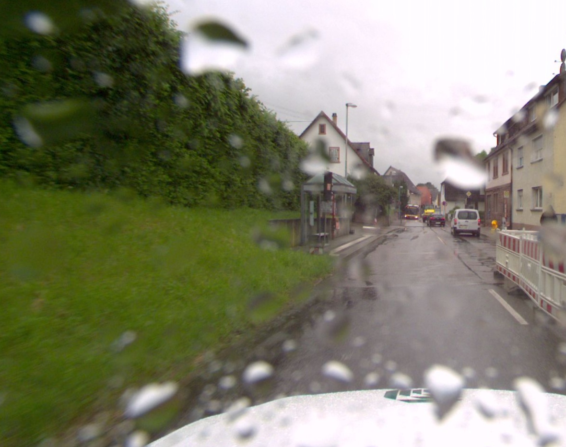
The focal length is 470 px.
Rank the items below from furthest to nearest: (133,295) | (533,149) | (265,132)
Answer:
1. (533,149)
2. (265,132)
3. (133,295)

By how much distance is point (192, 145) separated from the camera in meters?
13.6

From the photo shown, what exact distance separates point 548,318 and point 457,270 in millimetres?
5719

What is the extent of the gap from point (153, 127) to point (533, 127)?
2132cm

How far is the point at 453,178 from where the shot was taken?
70.3 metres

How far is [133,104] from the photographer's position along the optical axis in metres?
11.2

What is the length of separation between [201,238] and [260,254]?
4.43 feet

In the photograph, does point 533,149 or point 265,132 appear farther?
point 533,149

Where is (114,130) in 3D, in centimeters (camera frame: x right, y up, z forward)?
(-323, 190, 1093)

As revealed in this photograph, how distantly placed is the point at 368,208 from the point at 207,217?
36.3 metres

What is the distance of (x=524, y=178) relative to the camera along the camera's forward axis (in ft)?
89.1

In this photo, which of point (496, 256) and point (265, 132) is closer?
point (496, 256)

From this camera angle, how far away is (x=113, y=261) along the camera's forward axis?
7095 millimetres

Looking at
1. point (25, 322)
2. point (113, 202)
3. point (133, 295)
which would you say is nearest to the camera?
point (25, 322)

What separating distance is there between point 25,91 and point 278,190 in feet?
49.5

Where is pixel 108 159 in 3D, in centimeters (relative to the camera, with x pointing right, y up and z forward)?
(-324, 127, 1064)

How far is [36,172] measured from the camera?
9.18 meters

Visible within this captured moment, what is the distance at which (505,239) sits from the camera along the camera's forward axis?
9.15 meters

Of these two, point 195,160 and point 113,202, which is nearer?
point 113,202

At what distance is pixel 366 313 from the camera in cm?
702

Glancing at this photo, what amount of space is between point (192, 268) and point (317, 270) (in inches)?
164

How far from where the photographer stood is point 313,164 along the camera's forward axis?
2699cm

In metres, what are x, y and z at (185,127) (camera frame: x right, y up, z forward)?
(-2.27, 2.45, 13.12)
